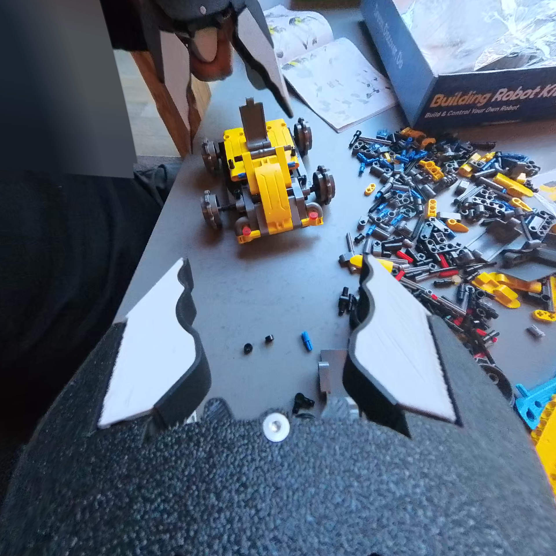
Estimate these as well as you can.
- the spot at (209, 22) camera depth: 9.1 inches.
- the spot at (314, 215) camera depth: 8.7 inches.
- d(the spot at (318, 78), the spot at (209, 22)): 7.0 inches.
- est. distance the spot at (2, 294) to the spot at (352, 382): 11.2 inches.
- estimated depth of the spot at (318, 78): 13.6 inches.
- est. distance the spot at (314, 215) to the spot at (215, 19): 8.5 inches.
